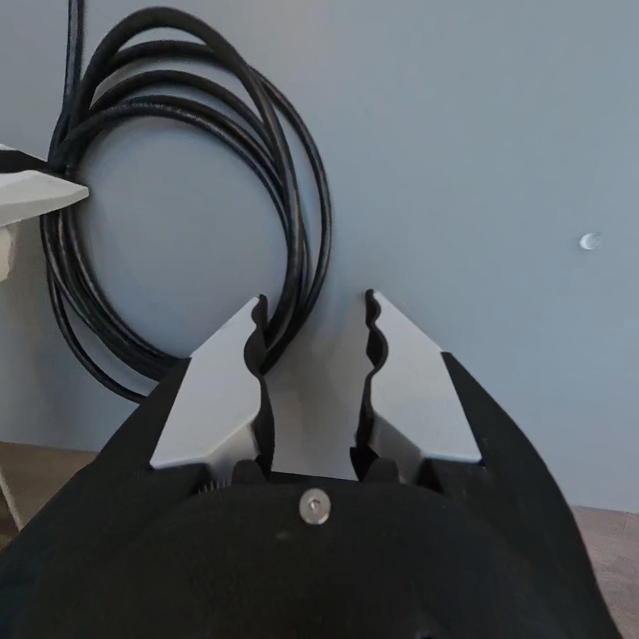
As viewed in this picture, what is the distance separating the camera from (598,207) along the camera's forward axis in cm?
12.4

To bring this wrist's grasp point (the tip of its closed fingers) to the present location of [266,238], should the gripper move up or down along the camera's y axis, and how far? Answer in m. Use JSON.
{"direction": "up", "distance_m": 0.035}

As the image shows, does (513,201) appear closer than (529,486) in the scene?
No

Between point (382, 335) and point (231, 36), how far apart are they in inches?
6.74

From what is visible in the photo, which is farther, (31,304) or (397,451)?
(31,304)

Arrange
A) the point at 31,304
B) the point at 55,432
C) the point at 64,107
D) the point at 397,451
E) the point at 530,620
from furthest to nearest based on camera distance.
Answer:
the point at 55,432 → the point at 31,304 → the point at 64,107 → the point at 397,451 → the point at 530,620

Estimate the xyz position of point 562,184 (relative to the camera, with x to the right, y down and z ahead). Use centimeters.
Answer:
(11.4, -6.3, 12.5)

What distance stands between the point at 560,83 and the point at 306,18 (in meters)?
0.120

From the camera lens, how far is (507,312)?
0.469ft

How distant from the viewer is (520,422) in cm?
15.5

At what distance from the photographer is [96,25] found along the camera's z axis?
150 millimetres

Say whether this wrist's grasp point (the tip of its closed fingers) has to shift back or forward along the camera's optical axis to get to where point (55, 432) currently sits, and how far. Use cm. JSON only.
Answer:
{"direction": "forward", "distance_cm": 8.7}

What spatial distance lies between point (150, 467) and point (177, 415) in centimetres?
1.4

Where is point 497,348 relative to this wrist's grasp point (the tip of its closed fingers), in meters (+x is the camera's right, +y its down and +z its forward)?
(0.100, 0.029, -0.005)

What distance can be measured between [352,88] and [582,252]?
13.8cm

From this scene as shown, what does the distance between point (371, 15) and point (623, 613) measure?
1832mm

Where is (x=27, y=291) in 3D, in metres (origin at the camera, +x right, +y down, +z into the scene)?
(-0.226, -0.022, 0.207)

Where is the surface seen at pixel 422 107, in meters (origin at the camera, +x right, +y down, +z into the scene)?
(0.050, -0.102, 0.129)

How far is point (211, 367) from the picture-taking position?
8.8 cm

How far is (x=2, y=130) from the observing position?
17.8cm

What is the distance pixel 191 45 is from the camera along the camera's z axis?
0.456 ft

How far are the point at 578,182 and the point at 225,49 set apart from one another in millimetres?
177

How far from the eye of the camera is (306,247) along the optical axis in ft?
0.511

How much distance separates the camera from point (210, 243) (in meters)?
0.168

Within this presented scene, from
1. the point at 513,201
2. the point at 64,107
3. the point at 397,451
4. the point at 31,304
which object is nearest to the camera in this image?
the point at 397,451

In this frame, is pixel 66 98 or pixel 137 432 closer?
pixel 137 432

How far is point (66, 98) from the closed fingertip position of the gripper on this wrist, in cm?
18.9
